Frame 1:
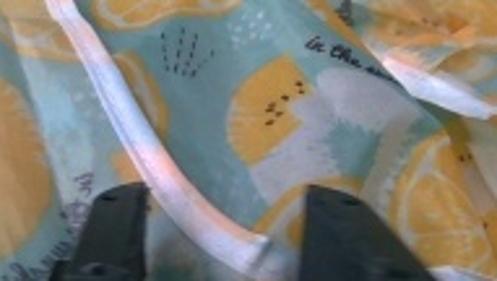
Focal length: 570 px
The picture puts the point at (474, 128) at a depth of 16.5 centimetres.
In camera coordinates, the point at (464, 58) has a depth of 17.9 centimetres.
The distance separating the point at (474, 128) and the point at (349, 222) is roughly 8.8 centimetres.
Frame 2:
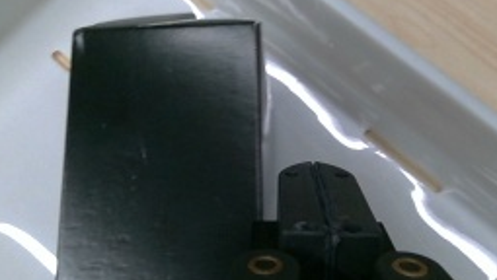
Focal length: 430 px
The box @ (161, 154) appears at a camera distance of 11.8 centimetres.
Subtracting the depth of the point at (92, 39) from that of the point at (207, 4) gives 5.2 centimetres.
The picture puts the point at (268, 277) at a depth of 6.7 centimetres.
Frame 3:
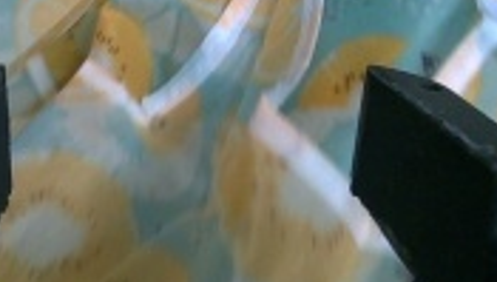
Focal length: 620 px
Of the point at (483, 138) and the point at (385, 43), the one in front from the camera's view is the point at (483, 138).
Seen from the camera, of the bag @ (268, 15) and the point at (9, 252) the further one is the bag @ (268, 15).
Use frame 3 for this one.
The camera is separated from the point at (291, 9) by 18.9 centimetres.
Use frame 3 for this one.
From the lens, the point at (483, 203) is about 7.7 centimetres away.
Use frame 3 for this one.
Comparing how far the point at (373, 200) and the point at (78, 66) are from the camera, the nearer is the point at (373, 200).
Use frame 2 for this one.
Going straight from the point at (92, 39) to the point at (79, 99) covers 1.8 centimetres.
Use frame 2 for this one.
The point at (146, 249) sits 11.2 centimetres from the camera.
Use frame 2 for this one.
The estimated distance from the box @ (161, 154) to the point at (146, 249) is 2.6 centimetres.
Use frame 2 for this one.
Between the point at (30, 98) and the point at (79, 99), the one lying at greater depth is the point at (30, 98).
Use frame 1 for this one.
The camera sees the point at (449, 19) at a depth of 18.8 centimetres.
